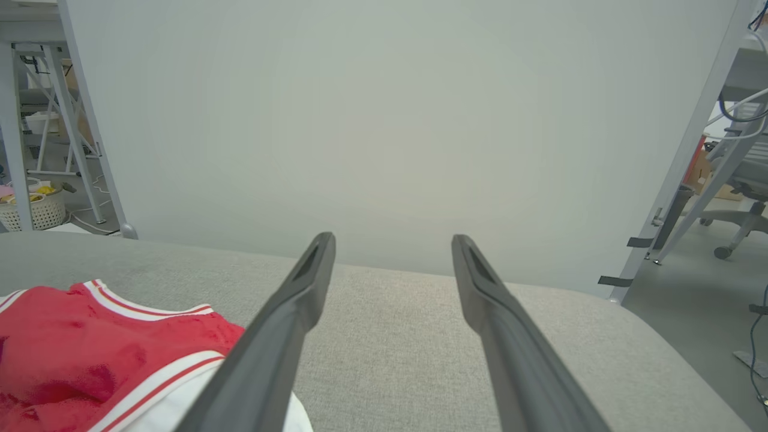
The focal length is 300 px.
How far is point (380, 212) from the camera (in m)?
0.606
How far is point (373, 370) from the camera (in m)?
0.266
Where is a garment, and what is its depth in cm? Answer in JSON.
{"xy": [90, 354], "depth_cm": 18.7}
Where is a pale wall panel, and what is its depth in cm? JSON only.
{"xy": [384, 120], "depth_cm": 53.1}
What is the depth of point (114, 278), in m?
0.359
